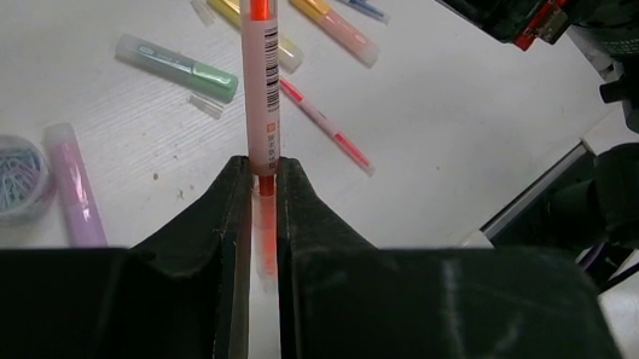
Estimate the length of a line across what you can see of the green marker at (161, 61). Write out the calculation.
Physical size ≈ 11.9 cm
Edges: (117, 44), (235, 91)
Size in pixels = √((235 - 117)² + (91 - 44)²) = 127 px
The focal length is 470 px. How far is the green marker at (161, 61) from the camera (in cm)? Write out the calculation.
Distance = focal length · physical size / size in pixels = 470 · 11.9 / 127 = 44.0 cm
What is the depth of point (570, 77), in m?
0.611
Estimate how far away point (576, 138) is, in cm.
57.2
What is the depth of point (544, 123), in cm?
56.6
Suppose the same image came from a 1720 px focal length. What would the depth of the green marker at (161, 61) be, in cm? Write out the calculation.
Distance = focal length · physical size / size in pixels = 1720 · 11.9 / 127 = 161.2 cm
